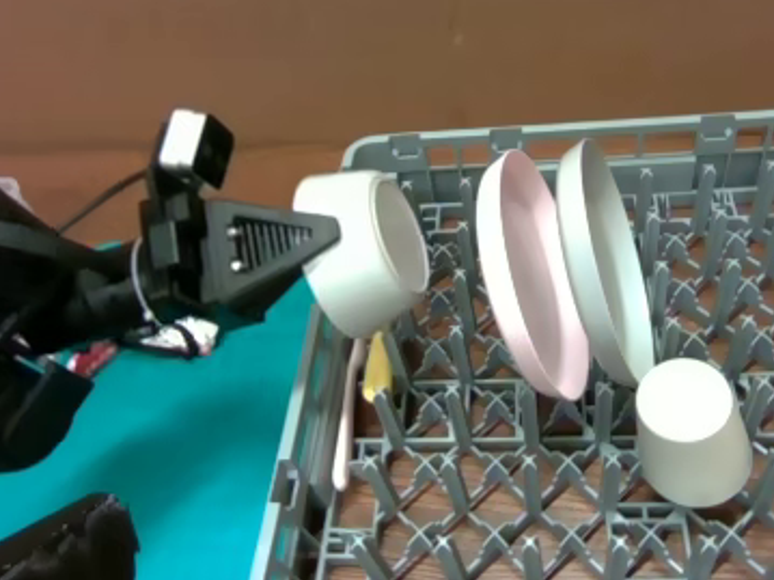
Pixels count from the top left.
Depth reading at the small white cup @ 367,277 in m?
Around 0.44m
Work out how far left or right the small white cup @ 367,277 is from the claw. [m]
Left by 0.06m
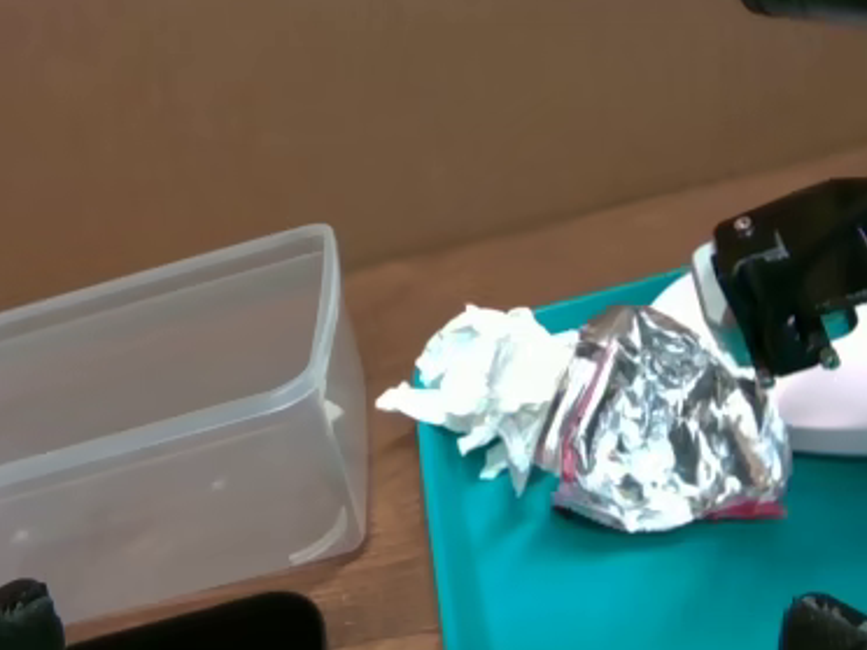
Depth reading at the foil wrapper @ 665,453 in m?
Around 0.30m
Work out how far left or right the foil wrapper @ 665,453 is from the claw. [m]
Right by 0.10m
